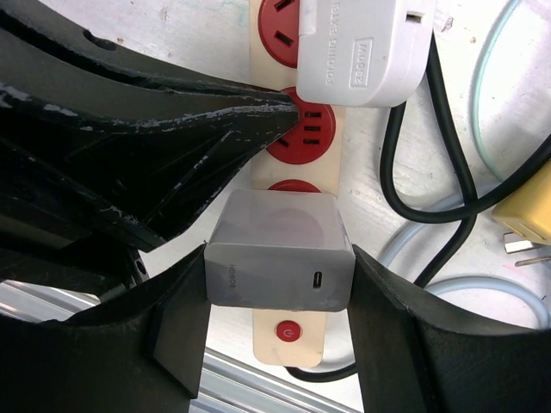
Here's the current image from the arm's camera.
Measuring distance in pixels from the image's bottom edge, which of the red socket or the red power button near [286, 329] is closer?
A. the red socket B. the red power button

B

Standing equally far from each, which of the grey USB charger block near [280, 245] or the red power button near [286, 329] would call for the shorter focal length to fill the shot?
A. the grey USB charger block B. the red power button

A

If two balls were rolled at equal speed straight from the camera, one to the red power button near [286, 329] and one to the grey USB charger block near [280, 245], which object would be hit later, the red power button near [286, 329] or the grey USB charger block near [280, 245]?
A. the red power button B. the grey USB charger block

A

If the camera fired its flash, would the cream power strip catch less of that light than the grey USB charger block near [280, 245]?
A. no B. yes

B

